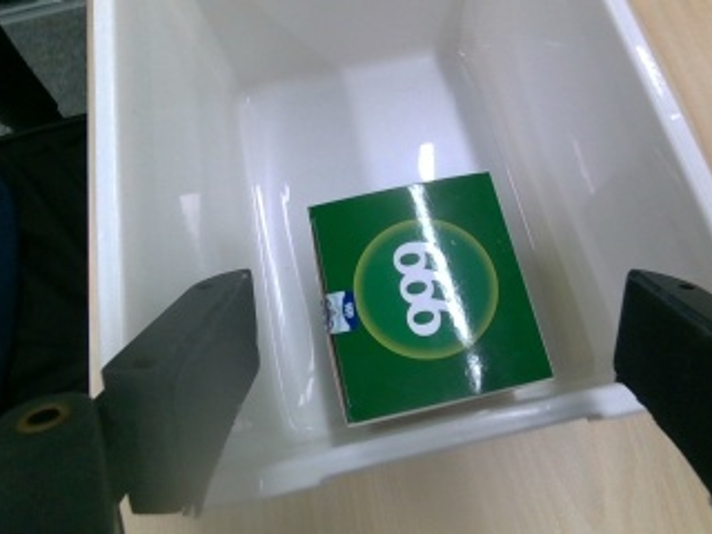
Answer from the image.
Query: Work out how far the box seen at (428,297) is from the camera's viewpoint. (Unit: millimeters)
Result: About 176 mm.
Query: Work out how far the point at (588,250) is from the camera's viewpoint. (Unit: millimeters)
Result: About 203 mm.
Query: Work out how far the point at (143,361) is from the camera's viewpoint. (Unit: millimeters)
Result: About 69 mm.
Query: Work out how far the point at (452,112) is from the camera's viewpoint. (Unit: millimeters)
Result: About 291 mm.
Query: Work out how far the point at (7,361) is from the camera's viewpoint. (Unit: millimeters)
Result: About 344 mm.
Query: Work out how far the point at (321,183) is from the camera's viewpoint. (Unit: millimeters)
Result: About 288 mm.
